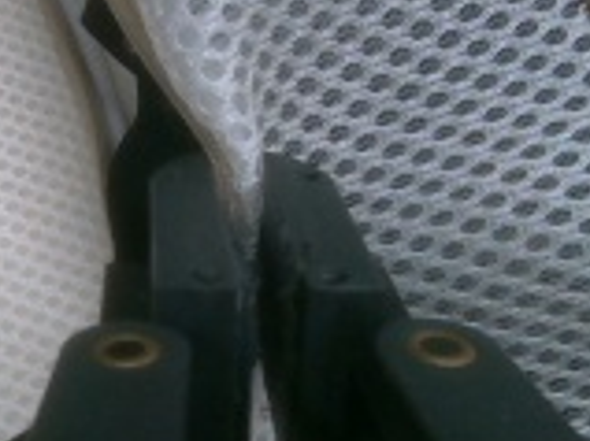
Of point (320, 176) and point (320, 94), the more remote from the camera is point (320, 94).
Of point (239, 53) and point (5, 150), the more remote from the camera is point (5, 150).
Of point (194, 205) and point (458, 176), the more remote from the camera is point (458, 176).
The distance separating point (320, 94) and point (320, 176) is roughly 29 mm.
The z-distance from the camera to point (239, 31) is 109 mm.
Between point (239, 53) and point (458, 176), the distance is 44 mm.
